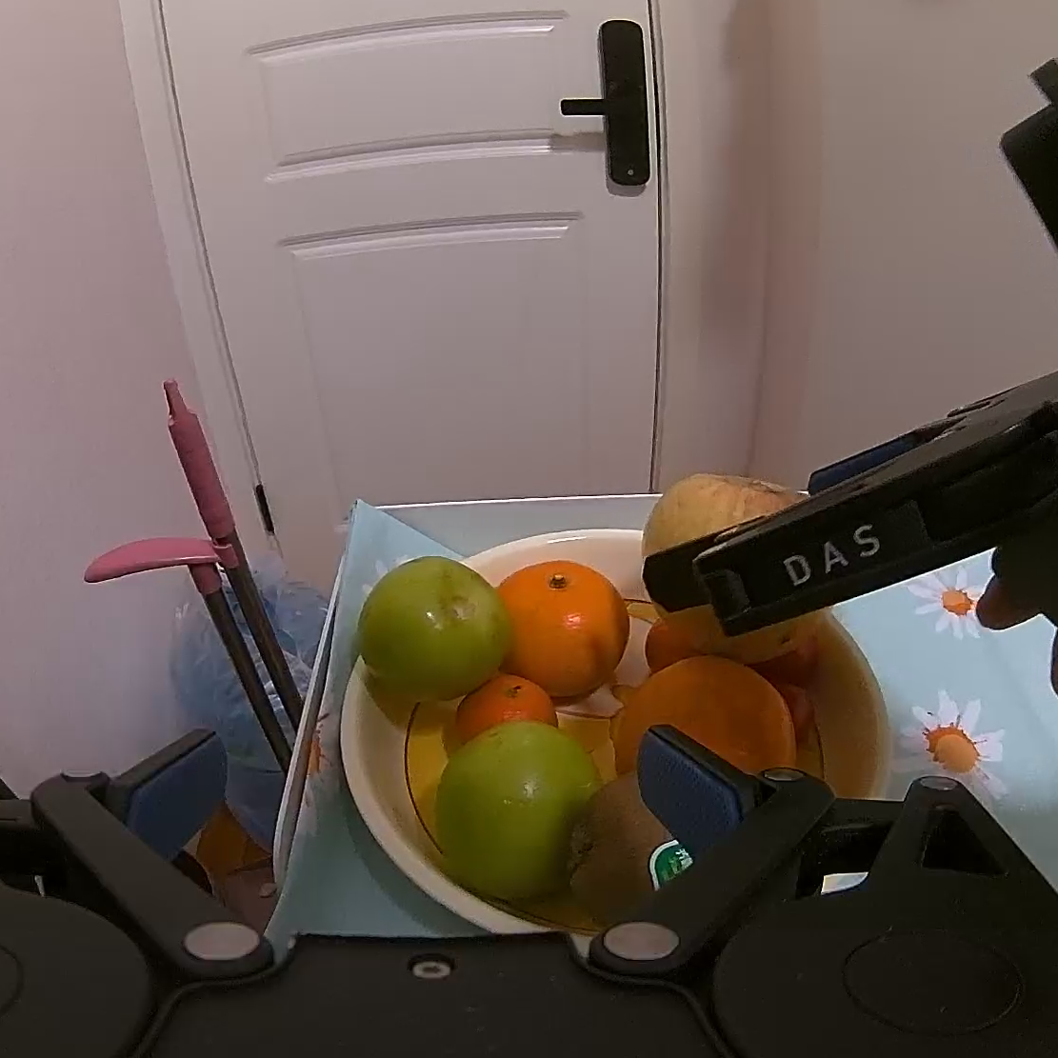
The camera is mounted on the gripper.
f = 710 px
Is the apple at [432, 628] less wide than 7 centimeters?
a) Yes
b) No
a
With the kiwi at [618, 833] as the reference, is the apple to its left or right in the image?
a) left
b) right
a
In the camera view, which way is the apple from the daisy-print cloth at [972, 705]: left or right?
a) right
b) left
b
